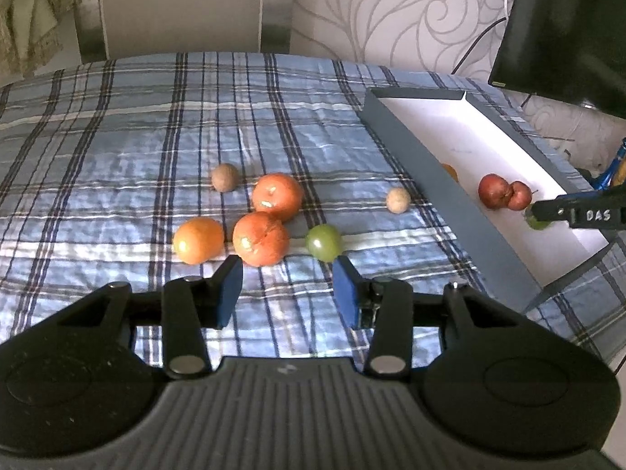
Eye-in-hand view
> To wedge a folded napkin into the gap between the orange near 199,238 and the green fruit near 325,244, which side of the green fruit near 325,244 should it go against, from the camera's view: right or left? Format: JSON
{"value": "left"}
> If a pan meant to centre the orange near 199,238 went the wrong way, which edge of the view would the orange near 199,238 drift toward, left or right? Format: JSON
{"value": "left"}
